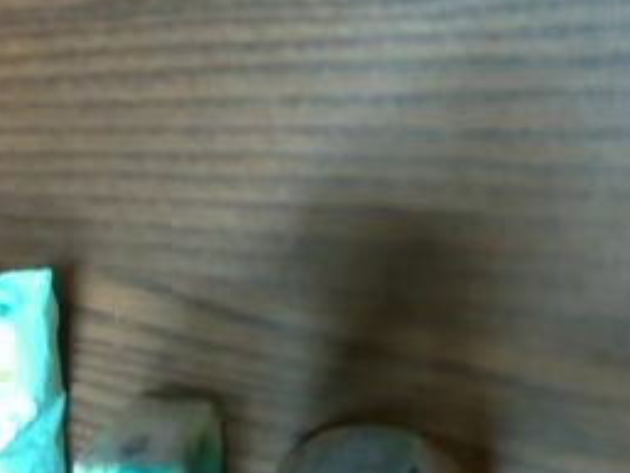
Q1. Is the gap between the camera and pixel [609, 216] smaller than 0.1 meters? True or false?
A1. False

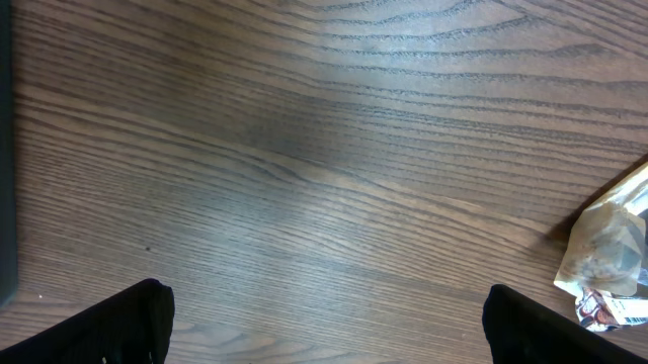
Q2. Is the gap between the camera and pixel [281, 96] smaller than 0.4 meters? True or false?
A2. True

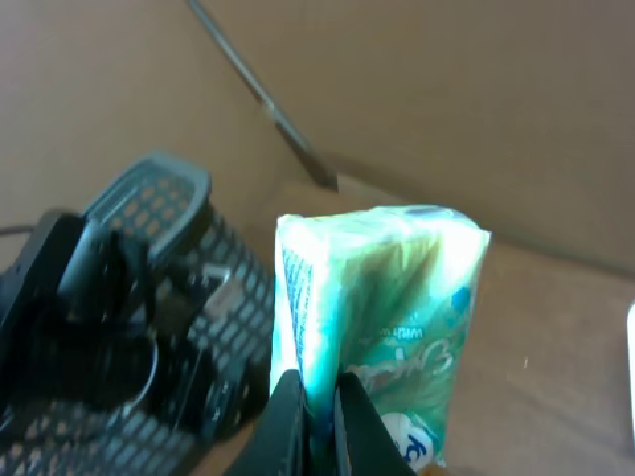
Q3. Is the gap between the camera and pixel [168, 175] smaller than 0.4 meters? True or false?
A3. False

